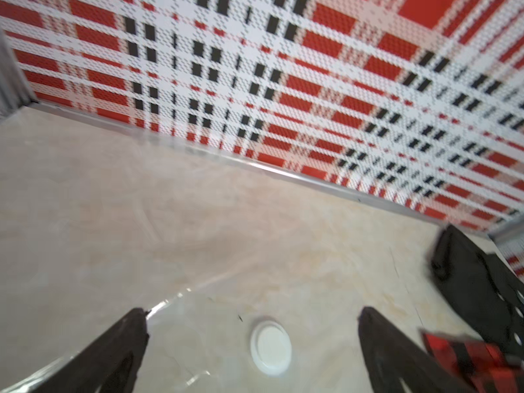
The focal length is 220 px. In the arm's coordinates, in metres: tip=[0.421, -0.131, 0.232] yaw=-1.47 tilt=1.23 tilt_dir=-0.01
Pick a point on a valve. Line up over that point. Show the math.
Valve: at (271, 347)
Where the gripper would land: (194, 376)
Gap right in the picture ≈ 0.093 m
Gap up in the picture ≈ 0.030 m
Picture right, in the arm's axes = (cos(yaw), sin(yaw)) = (cos(-1.47), sin(-1.47)) = (0.101, -0.995)
Picture up, in the arm's axes = (-sin(yaw), cos(yaw)) = (0.995, 0.101)
Move = gap right × picture right + gap up × picture up = 0.093 × (0.101, -0.995) + 0.030 × (0.995, 0.101) = (0.039, -0.090) m
New position = tip + move = (0.421, -0.131) + (0.039, -0.090) = (0.460, -0.221) m
Length of the move = √(0.039² + (-0.090)²) = 0.098 m
Already lined up (within 0.02 m)? 0.098 ≥ 0.02, so no
